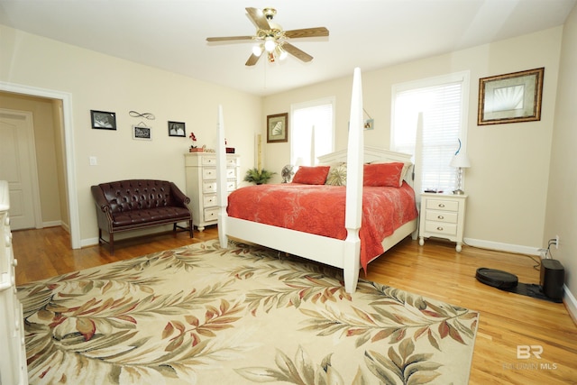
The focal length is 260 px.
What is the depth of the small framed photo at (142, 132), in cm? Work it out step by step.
Endpoints: (132, 132), (151, 132)
True size ≈ 28.8 cm
Apparent size = 151 - 132 = 19 px
Depth = focal length × true size / apparent size = 260 × 28.8 / 19 = 394.1 cm
